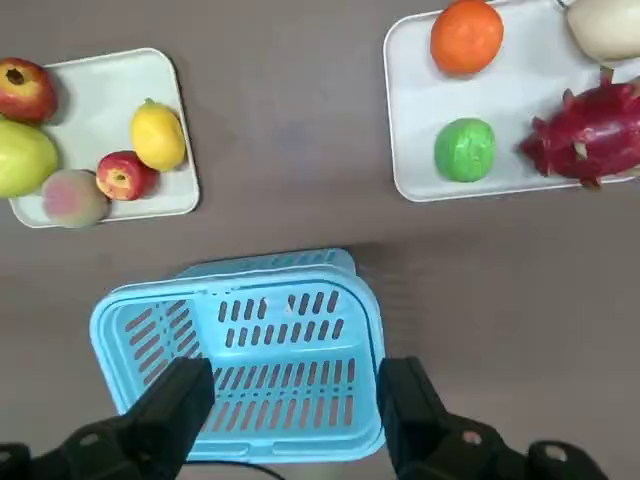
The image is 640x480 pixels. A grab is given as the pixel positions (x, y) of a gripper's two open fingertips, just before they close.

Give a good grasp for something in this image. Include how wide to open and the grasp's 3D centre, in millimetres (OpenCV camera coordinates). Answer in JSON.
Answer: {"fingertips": [[449, 186], [478, 111]], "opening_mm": 90, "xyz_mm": [165, -110, 452]}

